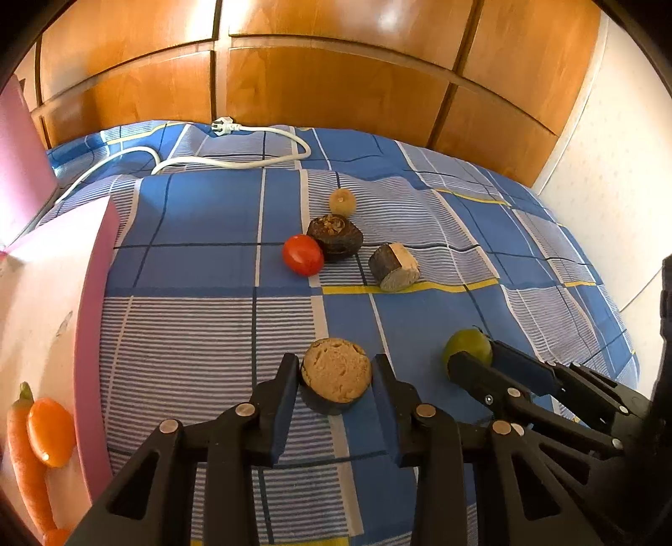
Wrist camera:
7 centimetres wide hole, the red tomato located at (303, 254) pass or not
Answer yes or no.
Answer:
Yes.
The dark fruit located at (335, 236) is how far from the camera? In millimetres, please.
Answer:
About 182 millimetres.
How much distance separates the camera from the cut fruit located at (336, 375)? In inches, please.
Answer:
About 4 inches.
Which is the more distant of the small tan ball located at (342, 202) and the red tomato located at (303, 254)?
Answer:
The small tan ball.
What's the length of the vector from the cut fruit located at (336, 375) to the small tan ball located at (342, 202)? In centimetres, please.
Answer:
About 16 centimetres.
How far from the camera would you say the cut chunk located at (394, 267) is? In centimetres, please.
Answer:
About 16 centimetres.
